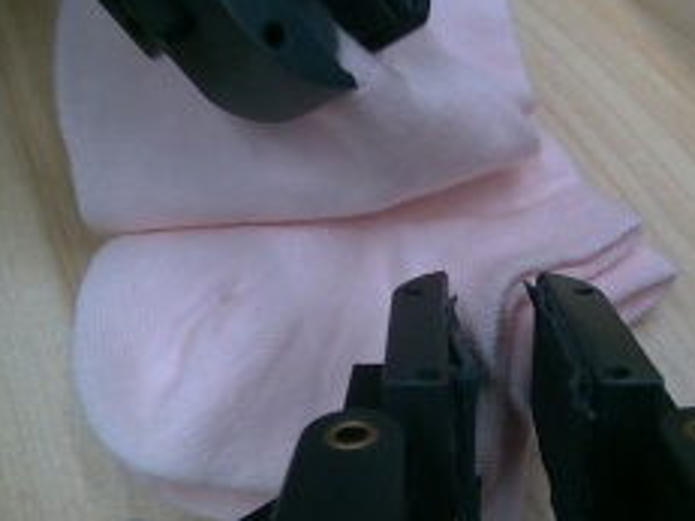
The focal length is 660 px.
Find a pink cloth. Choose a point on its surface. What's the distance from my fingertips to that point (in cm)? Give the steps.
Where the fingertips would meet: pixel (486, 333), depth ≈ 11.2 cm
Pink cloth: pixel (236, 311), depth ≈ 10.1 cm
Forward = object depth - fingertip depth = 10.1 - 11.2 = -1.1 cm
Right of the fingertips ≈ -3.9 cm
Down from the fingertips ≈ -0.4 cm
Distance = √(forward² + right² + down²) = √((-1.1)² + (-3.9)² + (-0.4)²) = 4.1 cm
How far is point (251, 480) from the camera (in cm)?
9.3
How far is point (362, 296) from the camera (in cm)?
10.6
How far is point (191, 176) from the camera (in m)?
0.11
